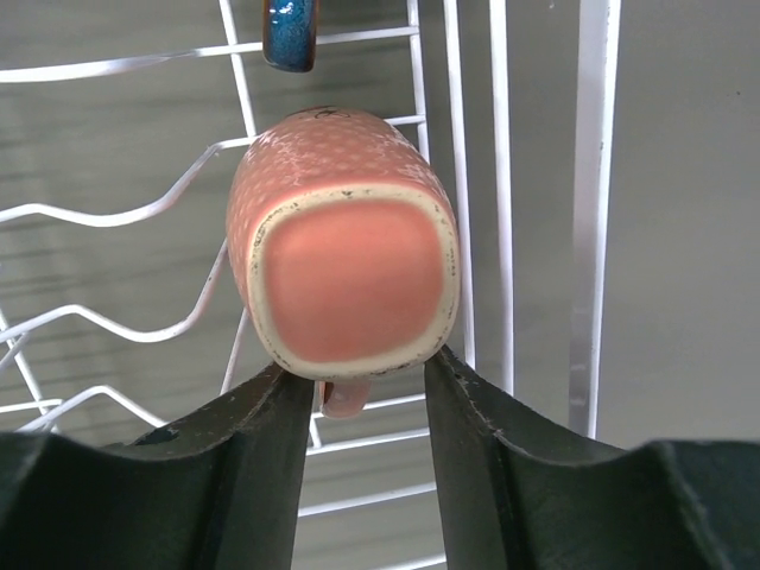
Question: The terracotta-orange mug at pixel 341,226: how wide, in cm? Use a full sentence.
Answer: Measured across, the terracotta-orange mug at pixel 341,226 comes to 4.6cm.

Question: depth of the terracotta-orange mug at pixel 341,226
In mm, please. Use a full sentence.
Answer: The camera is separated from the terracotta-orange mug at pixel 341,226 by 89mm.

